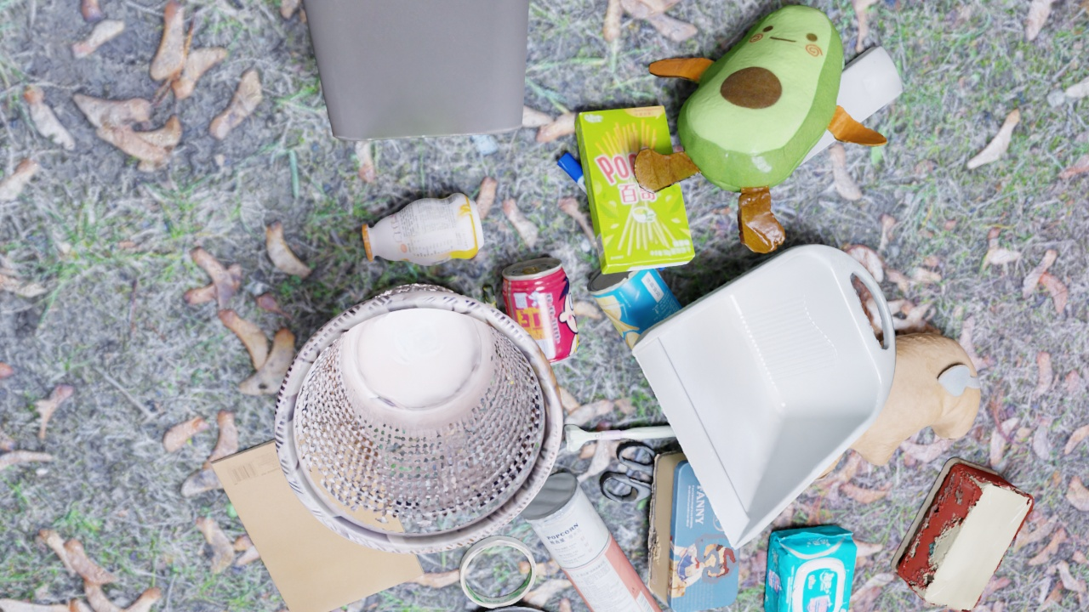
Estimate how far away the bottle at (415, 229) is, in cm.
73.0
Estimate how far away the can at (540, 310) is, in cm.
77.0
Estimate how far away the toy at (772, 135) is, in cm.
71.5
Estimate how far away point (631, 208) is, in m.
0.721
